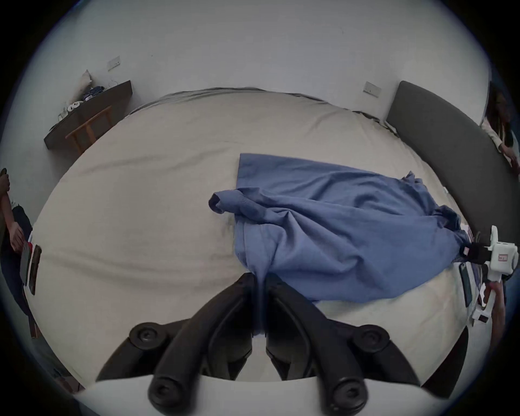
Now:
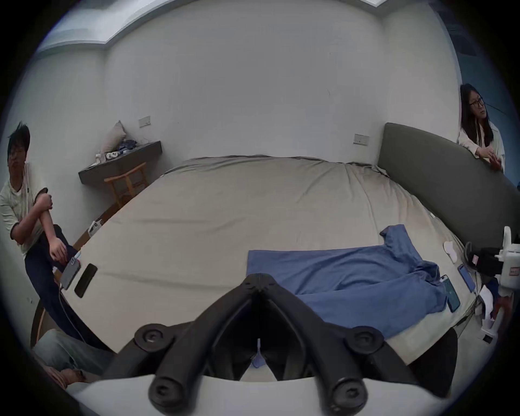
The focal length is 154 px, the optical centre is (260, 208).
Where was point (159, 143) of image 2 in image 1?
[129, 83]
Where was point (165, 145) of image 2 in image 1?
[135, 85]
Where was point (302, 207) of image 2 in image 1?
[311, 141]
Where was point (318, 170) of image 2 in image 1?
[323, 109]
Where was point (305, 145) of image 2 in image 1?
[307, 81]
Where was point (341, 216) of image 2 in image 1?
[364, 162]
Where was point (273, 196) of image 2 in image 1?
[268, 124]
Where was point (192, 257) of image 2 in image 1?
[131, 219]
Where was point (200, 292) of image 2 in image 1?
[136, 290]
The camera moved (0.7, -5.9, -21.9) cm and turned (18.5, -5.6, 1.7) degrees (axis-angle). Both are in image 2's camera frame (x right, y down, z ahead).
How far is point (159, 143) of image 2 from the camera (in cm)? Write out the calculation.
Match in image 1: (129, 83)
Lens distortion: too large to triangulate
Estimated depth ~ 128.3 cm
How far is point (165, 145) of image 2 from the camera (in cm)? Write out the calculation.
Match in image 1: (135, 85)
Lens distortion: too large to triangulate
Estimated depth ~ 132.2 cm
